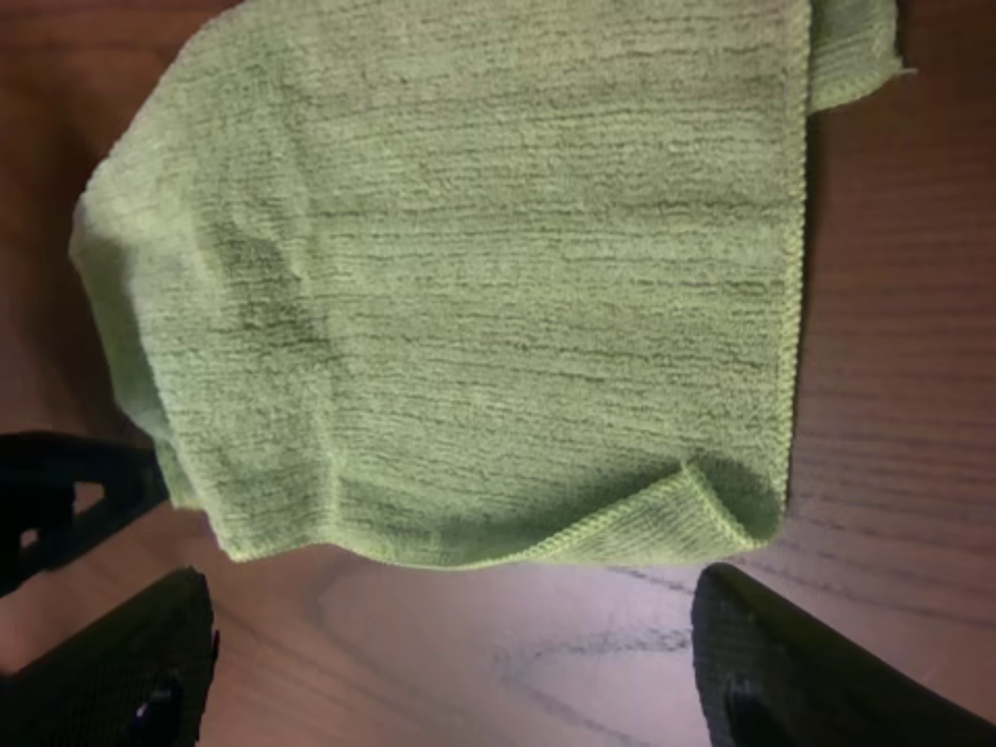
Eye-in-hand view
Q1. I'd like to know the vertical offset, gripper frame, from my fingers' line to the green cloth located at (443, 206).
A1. up 0.031m

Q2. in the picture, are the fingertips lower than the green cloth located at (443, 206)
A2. yes

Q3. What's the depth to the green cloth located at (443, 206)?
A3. 0.208m

